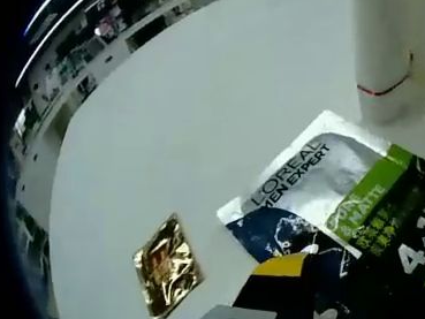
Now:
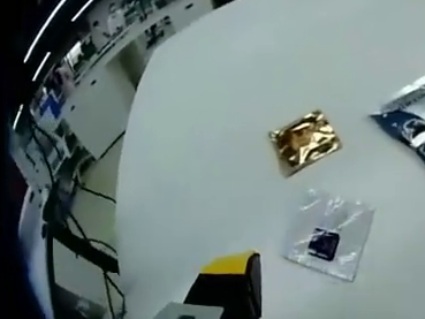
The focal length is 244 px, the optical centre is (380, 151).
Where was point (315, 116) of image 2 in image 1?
[171, 227]
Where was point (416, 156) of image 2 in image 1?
hidden
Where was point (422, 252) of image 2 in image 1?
out of view
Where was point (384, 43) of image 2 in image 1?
[260, 81]
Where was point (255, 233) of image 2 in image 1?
out of view
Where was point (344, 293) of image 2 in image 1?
out of view
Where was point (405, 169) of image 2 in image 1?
out of view
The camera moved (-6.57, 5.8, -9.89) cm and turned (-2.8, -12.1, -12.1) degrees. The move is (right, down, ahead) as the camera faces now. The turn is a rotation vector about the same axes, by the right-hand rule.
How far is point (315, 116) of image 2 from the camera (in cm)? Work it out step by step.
Same point in image 1: (171, 227)
Lens distortion: too large to triangulate
Depth by eye ≈ 25.8 cm
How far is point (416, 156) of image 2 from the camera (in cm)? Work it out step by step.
Same point in image 1: hidden, so can't triangulate
Depth by eye ≈ 22.2 cm
